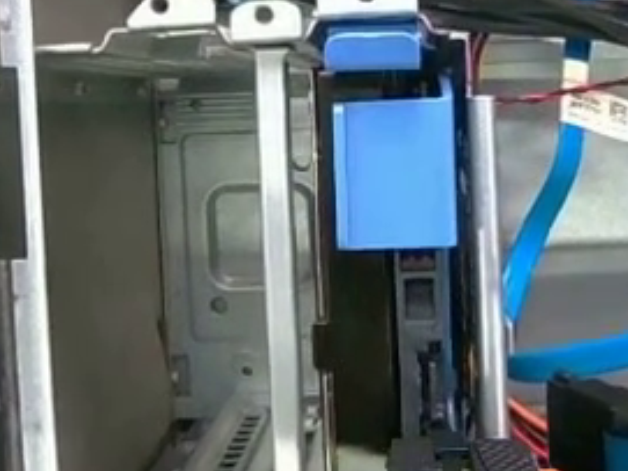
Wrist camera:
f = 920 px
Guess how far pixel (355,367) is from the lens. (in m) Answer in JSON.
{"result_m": 0.172}

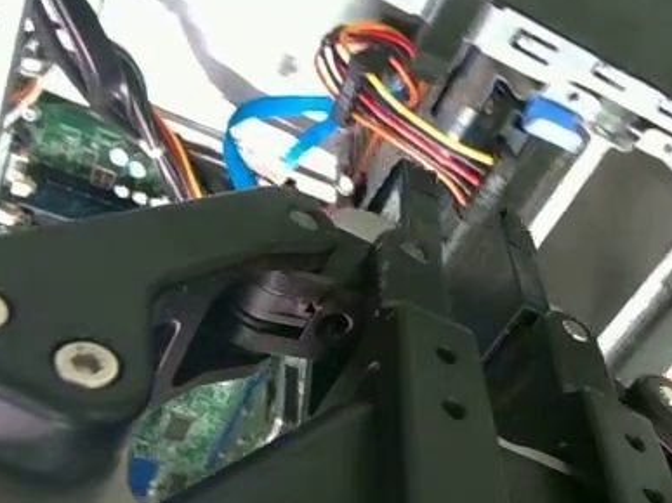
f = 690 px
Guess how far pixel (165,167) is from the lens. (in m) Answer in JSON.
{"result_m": 0.294}

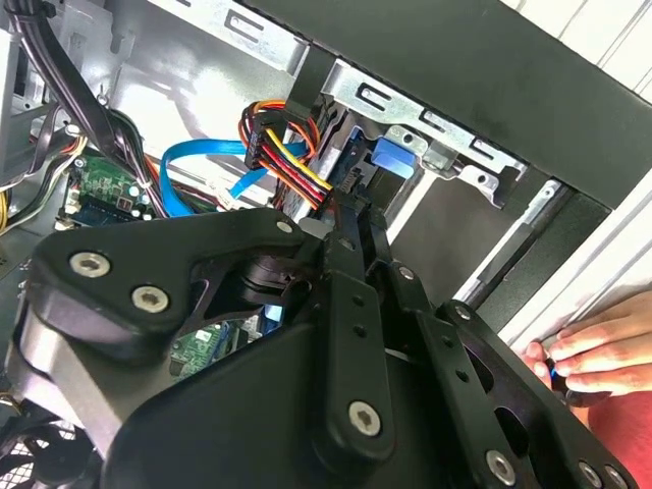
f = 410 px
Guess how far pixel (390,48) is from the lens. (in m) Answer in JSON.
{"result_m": 0.127}

